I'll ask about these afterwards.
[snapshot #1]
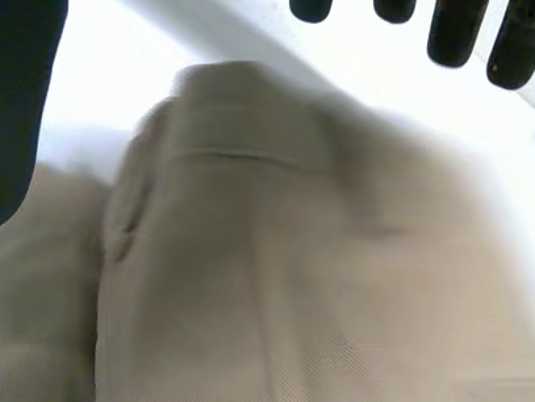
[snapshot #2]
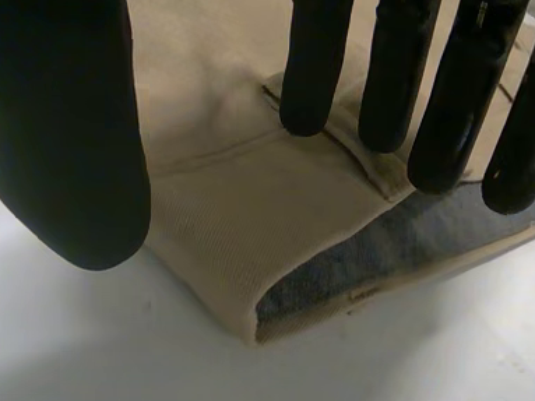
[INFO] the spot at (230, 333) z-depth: 13 cm
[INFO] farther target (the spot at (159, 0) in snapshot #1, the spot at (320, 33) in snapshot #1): the spot at (320, 33) in snapshot #1
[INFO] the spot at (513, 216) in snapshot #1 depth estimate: 49 cm
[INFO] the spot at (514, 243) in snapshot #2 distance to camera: 22 cm
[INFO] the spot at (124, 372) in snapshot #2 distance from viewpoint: 12 cm
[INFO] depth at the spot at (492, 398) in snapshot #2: 15 cm
